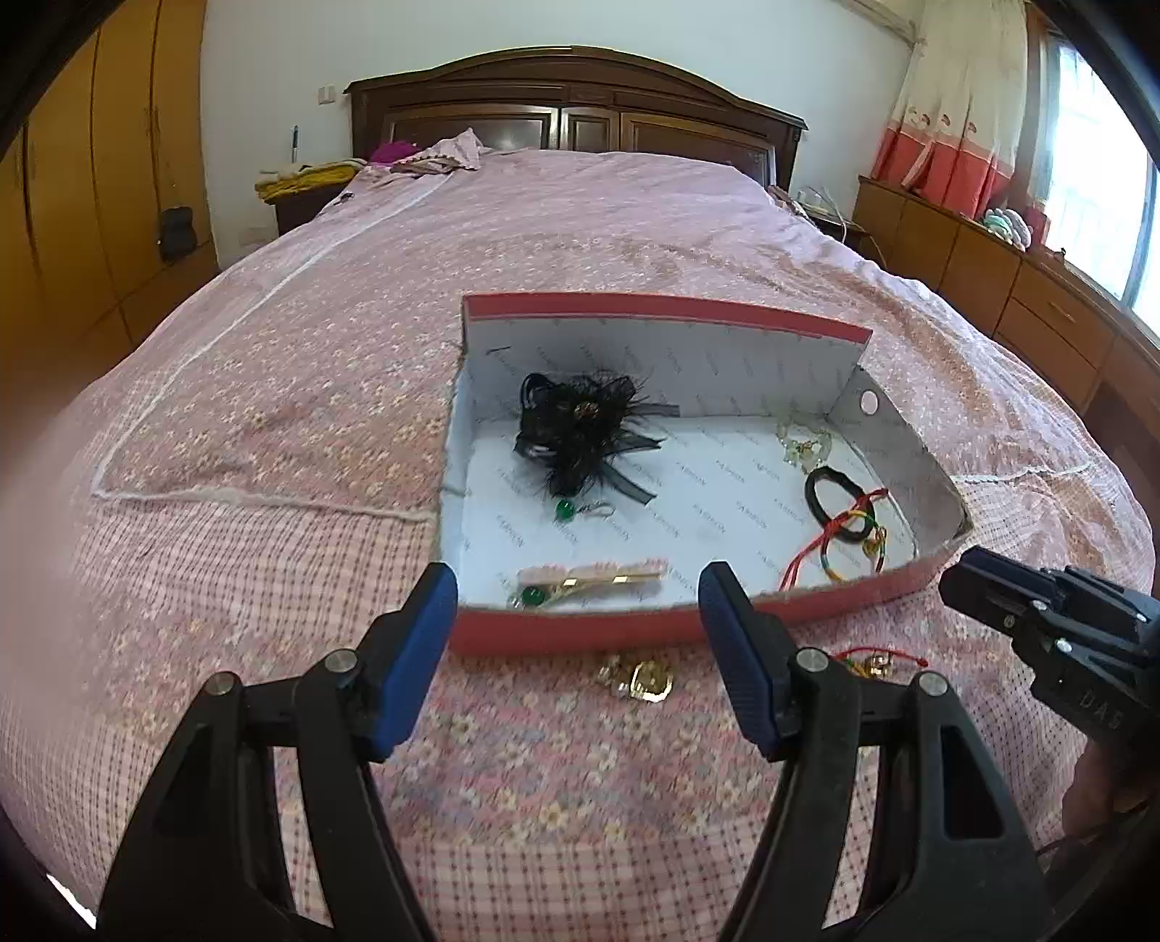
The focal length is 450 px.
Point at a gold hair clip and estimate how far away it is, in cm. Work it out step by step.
Position in the image: (541, 583)
Edges: (516, 589), (665, 572)
Size in pixels = √((665 - 516)² + (589 - 572)²) = 150 px
Physical size ≈ 6.6 cm
Distance from the camera = focal length · physical size / size in pixels = 450 · 6.6 / 150 = 19.8 cm
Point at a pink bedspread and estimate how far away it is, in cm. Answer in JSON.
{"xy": [235, 498], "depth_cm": 21.8}
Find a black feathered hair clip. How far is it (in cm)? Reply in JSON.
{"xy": [570, 423], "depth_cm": 22.6}
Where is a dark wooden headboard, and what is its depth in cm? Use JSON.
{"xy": [553, 96], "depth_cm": 140.1}
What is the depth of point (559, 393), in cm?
24.1
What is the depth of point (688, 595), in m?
0.197
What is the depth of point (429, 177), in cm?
111.1
